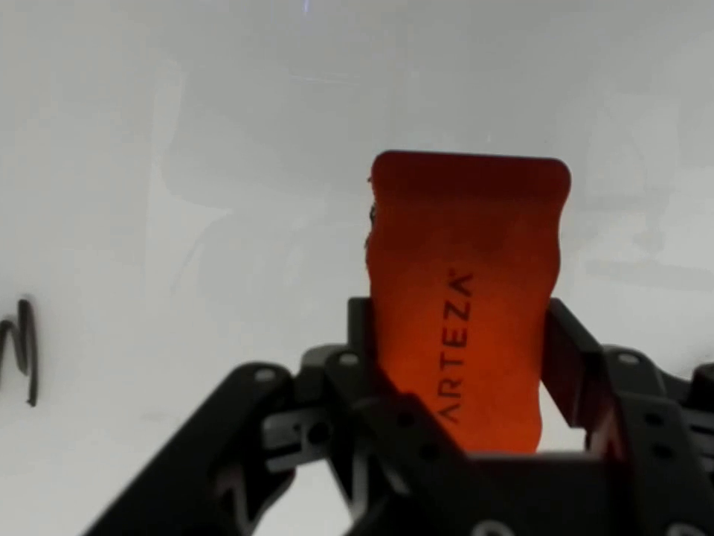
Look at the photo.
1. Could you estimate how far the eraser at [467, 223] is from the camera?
14.6 cm
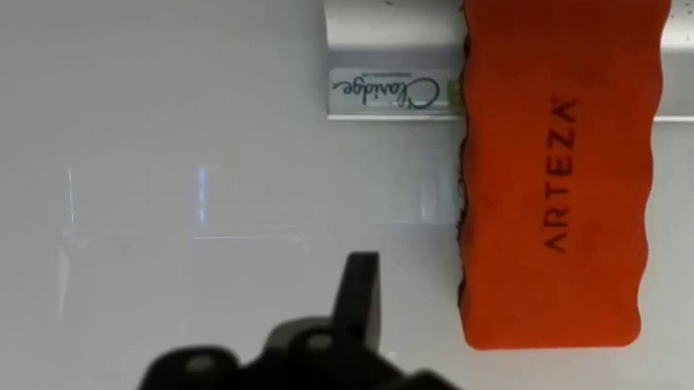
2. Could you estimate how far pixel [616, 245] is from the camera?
18.5 cm
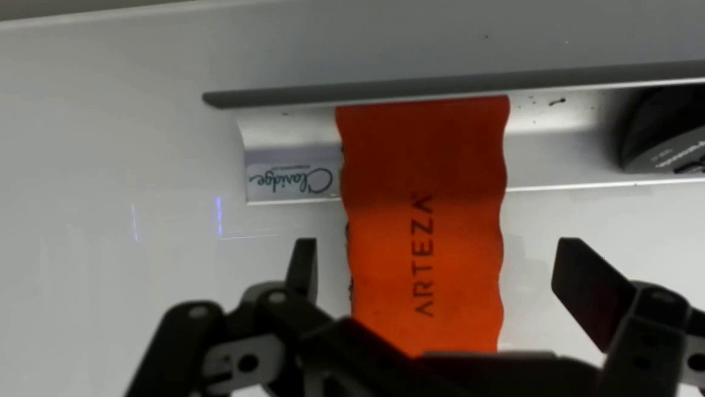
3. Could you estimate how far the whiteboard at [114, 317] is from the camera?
22.5 cm
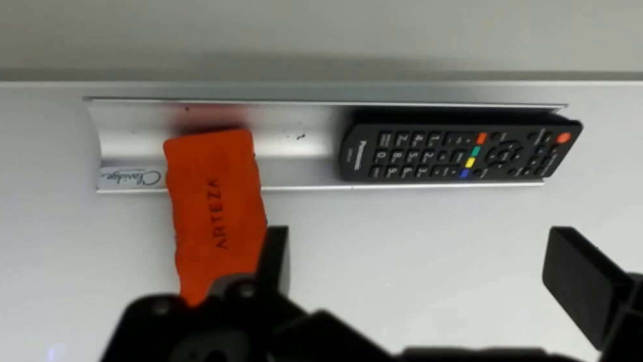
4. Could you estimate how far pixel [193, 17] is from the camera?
28.2 cm
